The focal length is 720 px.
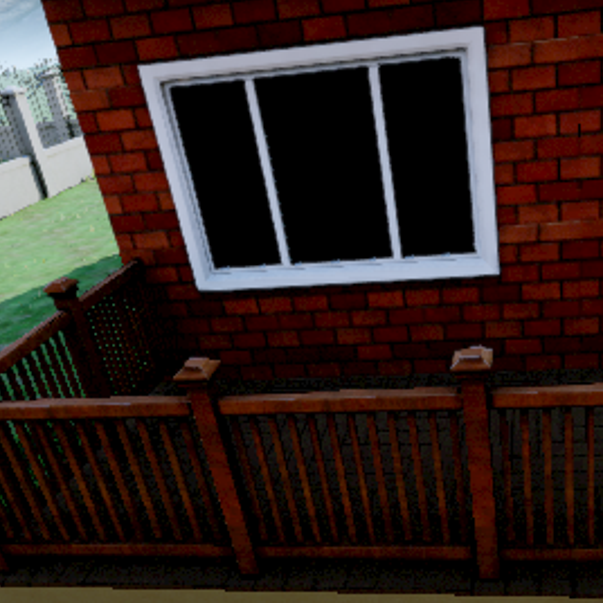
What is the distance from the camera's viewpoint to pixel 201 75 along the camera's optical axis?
447cm

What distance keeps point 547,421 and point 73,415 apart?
196 cm

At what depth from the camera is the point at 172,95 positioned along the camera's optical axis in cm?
462

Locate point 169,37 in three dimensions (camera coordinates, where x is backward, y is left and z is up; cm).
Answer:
(-446, 71, 148)

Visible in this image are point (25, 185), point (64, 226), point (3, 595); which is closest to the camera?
point (3, 595)

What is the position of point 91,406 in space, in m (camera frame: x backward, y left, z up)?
(-3.15, 0.85, -0.45)

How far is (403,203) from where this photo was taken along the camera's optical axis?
444 centimetres

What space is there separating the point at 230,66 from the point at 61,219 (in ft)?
37.9

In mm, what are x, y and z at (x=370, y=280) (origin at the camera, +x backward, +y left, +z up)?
(-4645, -461, 125)

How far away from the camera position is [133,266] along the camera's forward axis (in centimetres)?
502

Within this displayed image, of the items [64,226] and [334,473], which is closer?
[334,473]

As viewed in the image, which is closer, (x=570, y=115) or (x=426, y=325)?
(x=570, y=115)

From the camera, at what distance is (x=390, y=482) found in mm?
3758

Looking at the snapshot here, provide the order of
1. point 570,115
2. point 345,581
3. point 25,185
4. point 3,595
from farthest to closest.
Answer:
1. point 25,185
2. point 570,115
3. point 3,595
4. point 345,581

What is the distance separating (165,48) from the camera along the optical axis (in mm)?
4491

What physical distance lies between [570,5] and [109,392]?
3431 millimetres

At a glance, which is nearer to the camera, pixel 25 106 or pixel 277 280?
pixel 277 280

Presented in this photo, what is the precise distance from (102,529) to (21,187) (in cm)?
1467

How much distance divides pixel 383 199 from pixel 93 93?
1.84m

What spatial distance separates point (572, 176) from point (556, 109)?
389 mm

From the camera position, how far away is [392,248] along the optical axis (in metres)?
4.56

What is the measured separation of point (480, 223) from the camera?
432 centimetres

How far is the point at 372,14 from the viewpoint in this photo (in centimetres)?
407
